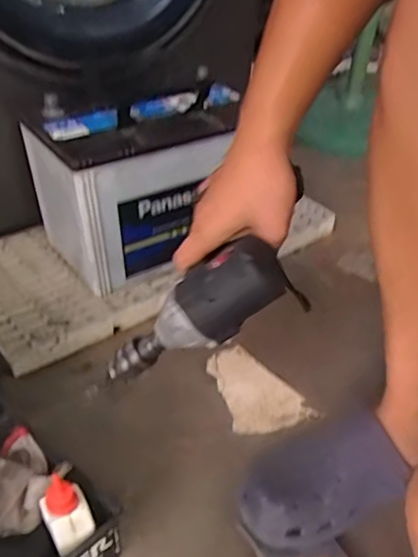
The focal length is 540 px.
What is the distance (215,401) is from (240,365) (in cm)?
7.0

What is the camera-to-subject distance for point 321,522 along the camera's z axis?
482 mm

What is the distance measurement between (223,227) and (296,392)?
301mm

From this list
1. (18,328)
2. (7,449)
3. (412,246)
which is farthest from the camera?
(18,328)

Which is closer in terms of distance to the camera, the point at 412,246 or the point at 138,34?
the point at 412,246

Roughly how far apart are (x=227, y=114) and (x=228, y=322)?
404 millimetres

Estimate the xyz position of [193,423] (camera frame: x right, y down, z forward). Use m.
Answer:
(-0.020, 0.183, 0.658)

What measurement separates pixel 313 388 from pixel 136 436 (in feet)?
0.824

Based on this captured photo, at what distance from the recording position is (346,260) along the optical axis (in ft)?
3.103

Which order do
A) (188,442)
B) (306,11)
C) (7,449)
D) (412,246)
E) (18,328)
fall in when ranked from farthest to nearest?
1. (18,328)
2. (188,442)
3. (7,449)
4. (412,246)
5. (306,11)

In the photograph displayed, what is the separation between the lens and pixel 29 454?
0.518 metres

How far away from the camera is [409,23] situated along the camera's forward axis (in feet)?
1.305

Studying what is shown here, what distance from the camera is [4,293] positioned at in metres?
0.802

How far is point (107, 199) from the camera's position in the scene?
2.354ft

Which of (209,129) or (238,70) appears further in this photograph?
(238,70)

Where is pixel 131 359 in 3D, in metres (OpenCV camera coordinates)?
(-0.075, 0.081, 0.525)

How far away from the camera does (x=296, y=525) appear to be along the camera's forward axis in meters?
0.470

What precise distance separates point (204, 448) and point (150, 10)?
1.960 feet

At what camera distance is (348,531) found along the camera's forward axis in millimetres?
504

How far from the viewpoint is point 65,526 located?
44.7cm

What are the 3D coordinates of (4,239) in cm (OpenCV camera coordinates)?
(-31.7, -5.1, 89.9)

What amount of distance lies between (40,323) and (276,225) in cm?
41.4
